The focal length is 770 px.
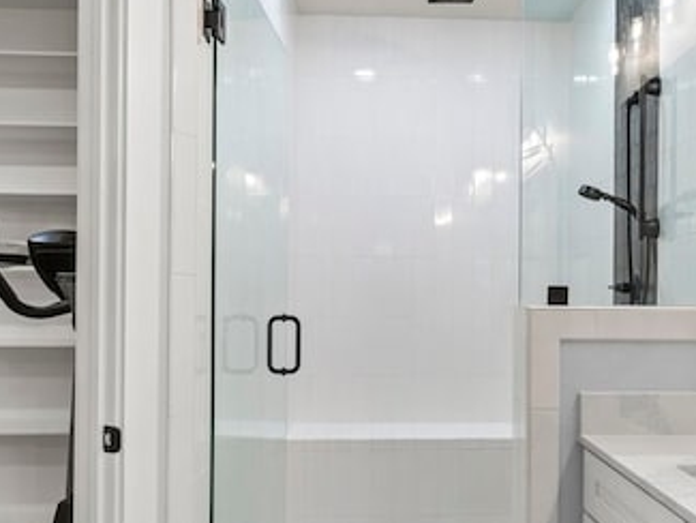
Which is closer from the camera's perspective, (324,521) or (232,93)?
(232,93)

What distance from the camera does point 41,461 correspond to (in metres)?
3.81

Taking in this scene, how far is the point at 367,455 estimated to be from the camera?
3732 millimetres

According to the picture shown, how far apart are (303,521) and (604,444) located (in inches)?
91.8

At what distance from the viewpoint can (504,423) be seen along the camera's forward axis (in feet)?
13.2

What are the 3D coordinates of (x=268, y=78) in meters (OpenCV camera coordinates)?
(-0.28, -0.65, 2.78)

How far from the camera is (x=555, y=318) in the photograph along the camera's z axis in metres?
1.80

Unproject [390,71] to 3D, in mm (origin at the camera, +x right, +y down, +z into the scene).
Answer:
(242, -1032, 4235)

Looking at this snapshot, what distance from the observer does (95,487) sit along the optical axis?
1.62m

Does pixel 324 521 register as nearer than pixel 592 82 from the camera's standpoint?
No

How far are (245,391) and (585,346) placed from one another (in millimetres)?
1006

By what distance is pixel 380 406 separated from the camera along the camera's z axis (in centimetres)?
412

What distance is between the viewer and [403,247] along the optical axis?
4.17 metres

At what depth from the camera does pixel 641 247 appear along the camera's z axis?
6.46 ft

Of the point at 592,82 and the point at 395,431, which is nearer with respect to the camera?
the point at 592,82

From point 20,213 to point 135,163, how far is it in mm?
2489

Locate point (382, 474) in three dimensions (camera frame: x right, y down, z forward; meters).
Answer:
(0.17, 1.05, 3.73)

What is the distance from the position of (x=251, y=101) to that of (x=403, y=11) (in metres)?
2.01

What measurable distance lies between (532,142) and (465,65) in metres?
2.30

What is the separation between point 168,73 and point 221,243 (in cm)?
45

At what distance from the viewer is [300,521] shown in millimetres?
3696
